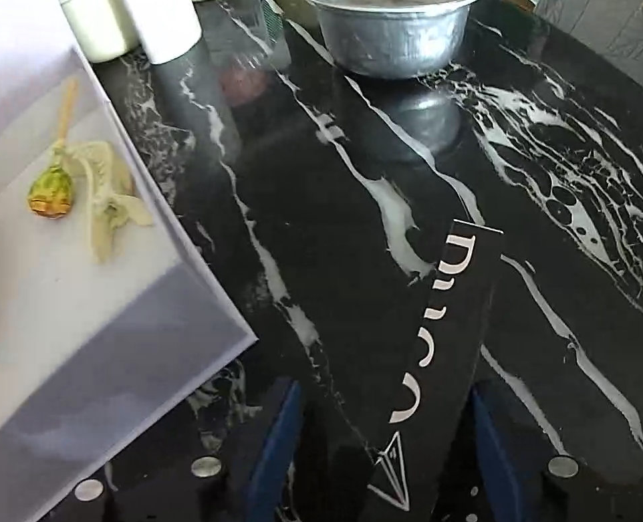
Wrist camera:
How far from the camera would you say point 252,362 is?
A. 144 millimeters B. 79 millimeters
A. 144 millimeters
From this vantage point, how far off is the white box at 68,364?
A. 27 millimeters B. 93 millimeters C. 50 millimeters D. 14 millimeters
B. 93 millimeters
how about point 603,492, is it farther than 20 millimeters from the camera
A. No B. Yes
B. Yes
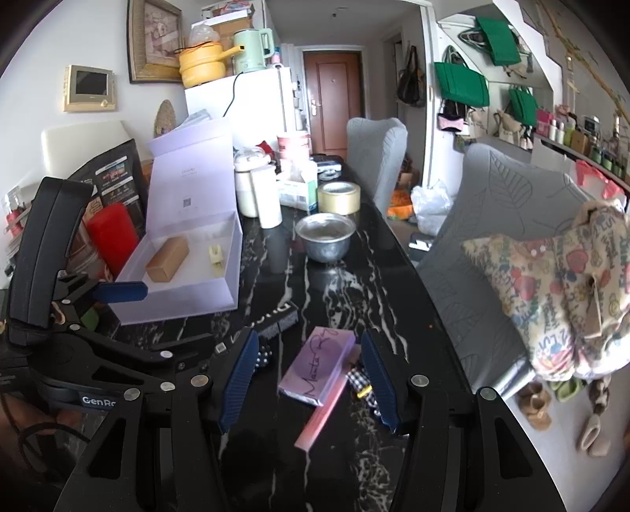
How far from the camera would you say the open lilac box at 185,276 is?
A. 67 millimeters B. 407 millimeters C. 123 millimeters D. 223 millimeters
B. 407 millimeters
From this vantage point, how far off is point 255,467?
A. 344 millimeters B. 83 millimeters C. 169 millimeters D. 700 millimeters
C. 169 millimeters
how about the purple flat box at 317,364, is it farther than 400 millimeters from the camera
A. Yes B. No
B. No
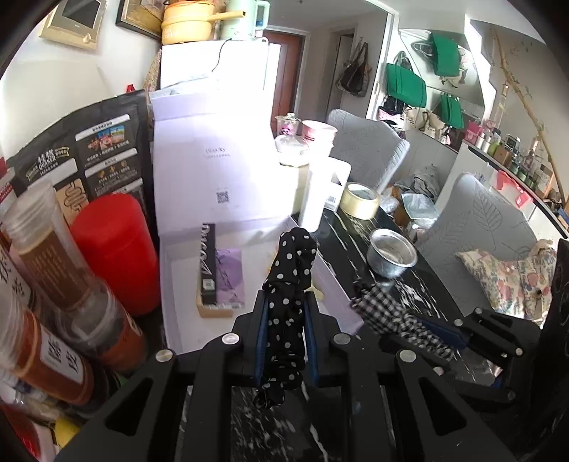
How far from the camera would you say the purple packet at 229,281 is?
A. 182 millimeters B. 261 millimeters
B. 261 millimeters
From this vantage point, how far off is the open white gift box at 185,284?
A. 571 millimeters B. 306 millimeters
B. 306 millimeters
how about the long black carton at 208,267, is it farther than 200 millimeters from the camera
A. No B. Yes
B. Yes
